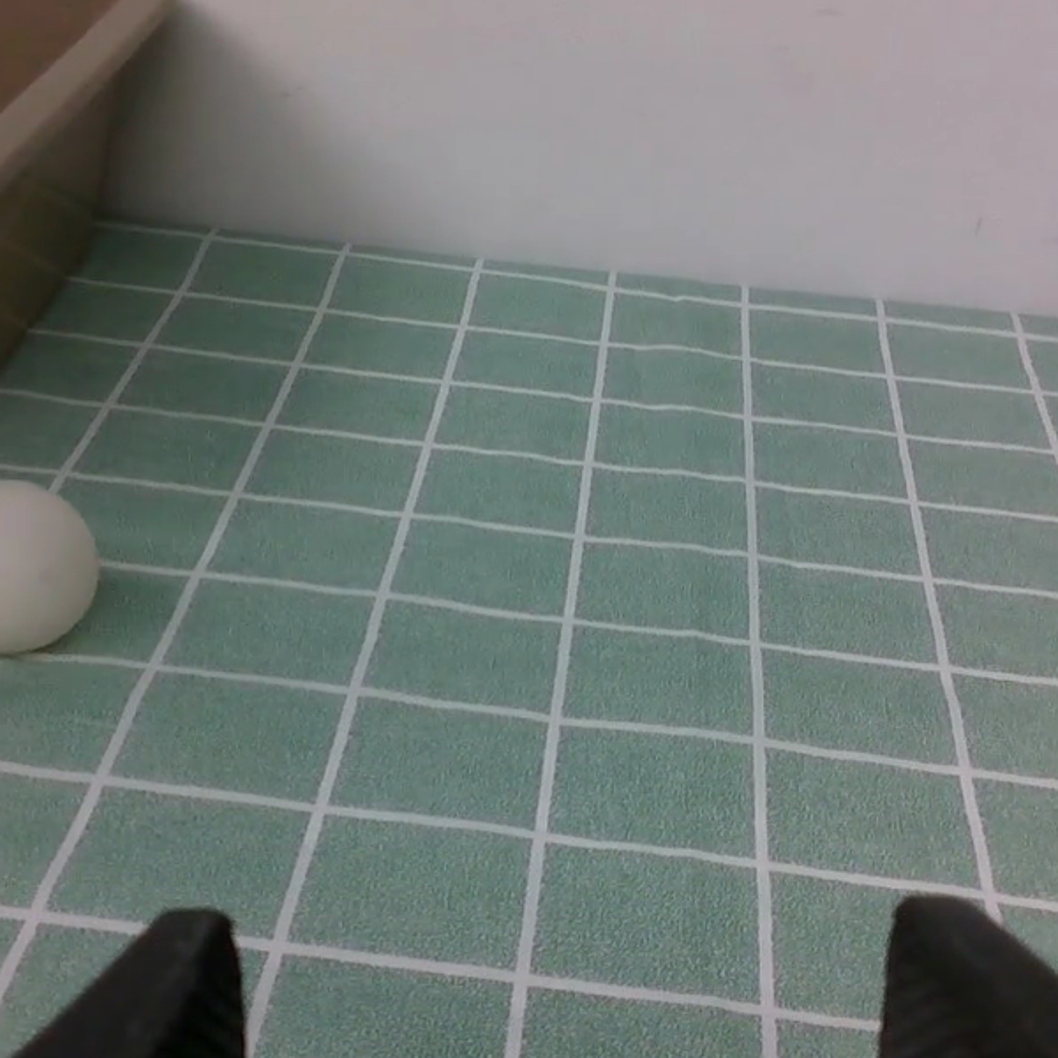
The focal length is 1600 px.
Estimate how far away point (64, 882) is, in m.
0.317
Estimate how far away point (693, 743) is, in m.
0.367
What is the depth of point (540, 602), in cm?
40.8
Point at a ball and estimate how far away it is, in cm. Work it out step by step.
Pixel: (7, 549)
Endpoints: (7, 480), (7, 653)
Size in the image = 653 - 480 = 173 px
Physical size ≈ 4.0 cm
Depth = focal length × physical size / size in the image = 1600 × 4.0 / 173 = 37.0 cm
